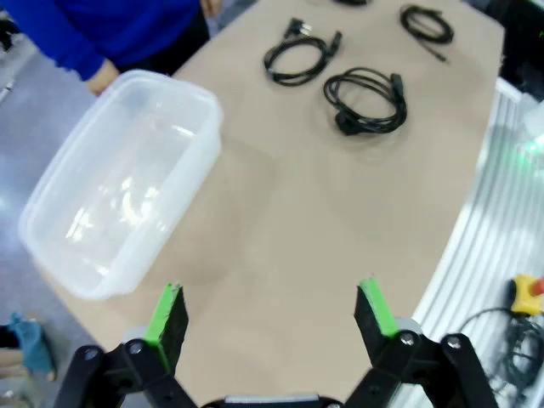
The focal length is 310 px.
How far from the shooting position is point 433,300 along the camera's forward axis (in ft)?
1.758

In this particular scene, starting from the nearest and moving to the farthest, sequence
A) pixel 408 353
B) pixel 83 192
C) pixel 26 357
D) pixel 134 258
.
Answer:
pixel 408 353 < pixel 134 258 < pixel 83 192 < pixel 26 357

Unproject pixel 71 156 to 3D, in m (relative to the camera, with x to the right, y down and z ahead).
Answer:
(-0.316, -0.083, 0.413)

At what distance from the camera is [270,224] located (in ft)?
1.498

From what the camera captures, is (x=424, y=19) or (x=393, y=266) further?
(x=424, y=19)

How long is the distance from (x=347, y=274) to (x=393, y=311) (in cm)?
8.8

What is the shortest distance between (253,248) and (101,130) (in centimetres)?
31.8

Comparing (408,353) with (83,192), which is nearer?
(408,353)

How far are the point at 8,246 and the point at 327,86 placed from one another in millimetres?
2086

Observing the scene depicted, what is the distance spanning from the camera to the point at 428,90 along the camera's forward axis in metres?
0.526

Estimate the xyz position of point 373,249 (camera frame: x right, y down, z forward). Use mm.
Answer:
(150, 59, 434)

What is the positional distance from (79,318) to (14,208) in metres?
1.807

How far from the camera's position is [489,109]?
50.9 cm

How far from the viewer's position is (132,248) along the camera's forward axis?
340 millimetres

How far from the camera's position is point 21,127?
1.783m

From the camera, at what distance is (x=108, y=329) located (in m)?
0.414

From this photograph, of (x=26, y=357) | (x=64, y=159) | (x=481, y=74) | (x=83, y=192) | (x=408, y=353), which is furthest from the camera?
(x=26, y=357)

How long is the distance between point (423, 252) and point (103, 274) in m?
0.500

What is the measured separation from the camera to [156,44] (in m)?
0.641

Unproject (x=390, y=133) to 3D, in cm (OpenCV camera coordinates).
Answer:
(20.6, -13.2, 49.7)

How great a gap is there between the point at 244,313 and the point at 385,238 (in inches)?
9.18

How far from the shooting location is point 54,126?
1.729m

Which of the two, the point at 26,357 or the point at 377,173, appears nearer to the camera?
the point at 377,173
